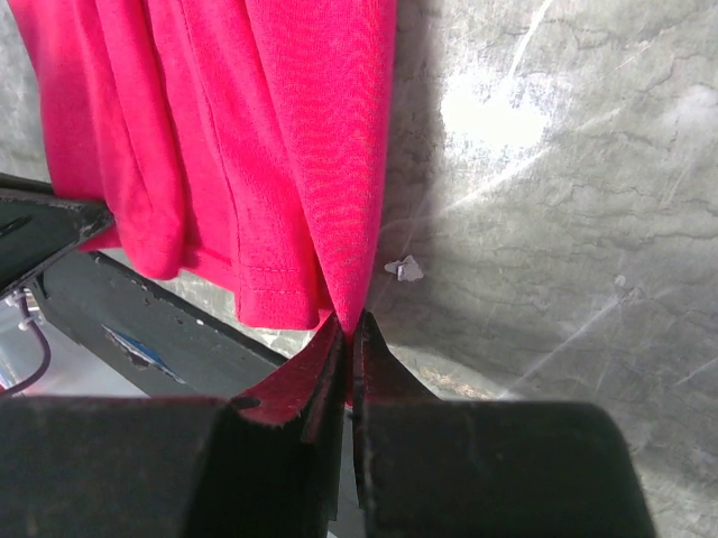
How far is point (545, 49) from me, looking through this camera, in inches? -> 3.6
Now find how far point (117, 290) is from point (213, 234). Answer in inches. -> 6.0
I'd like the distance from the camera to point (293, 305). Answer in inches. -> 6.0
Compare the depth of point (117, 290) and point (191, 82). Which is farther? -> point (117, 290)
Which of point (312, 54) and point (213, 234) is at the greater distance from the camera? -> point (213, 234)
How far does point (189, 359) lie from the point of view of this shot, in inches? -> 10.6
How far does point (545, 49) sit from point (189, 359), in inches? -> 9.9
